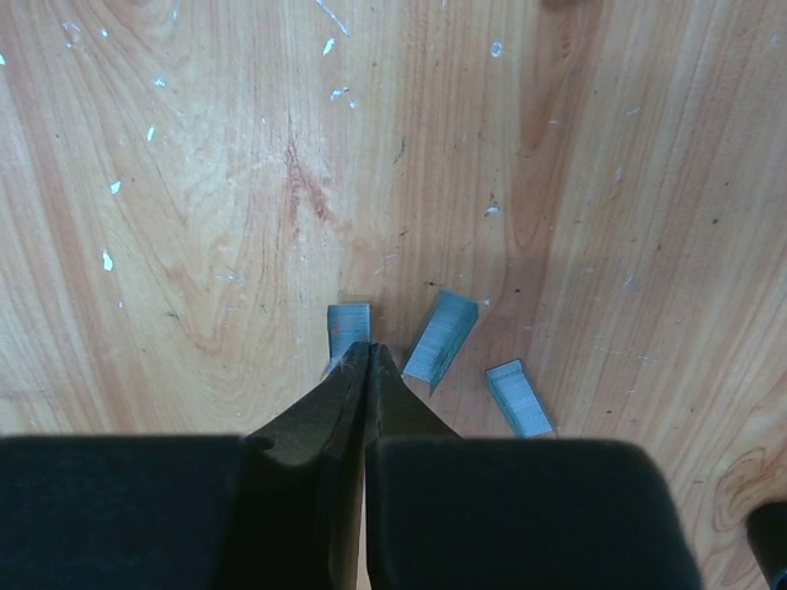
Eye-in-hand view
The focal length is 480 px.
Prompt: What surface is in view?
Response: It is a light wooden surface with visible grain and scattered pale marks.

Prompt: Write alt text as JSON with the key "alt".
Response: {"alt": "Dark gripper jaws over a wooden surface with three small grey strips that look like staples"}

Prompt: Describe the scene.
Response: A pair of dark gripper jaws reaches in from the bottom of the view over a worn wooden surface. Near the tips are three small grey pieces that look like strips of staples, one of them partly hidden by the jaws. The wood has pale flecks and some reddish-brown streaks.

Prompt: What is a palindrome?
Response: A palindrome is a word or phrase that reads the same forwards and backwards, such as "level".

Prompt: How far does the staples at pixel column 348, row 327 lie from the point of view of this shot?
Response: 15.0 centimetres

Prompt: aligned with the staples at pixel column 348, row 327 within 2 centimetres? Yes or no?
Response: Yes

